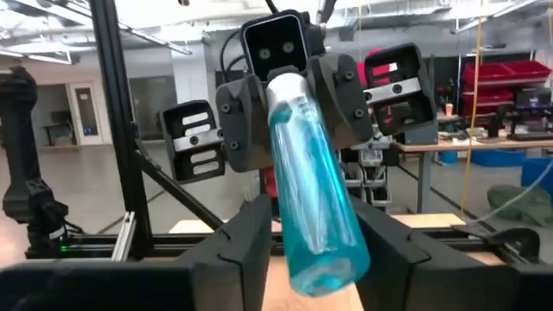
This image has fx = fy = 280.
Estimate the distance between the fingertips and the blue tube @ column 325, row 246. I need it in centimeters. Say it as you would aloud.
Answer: Four centimetres
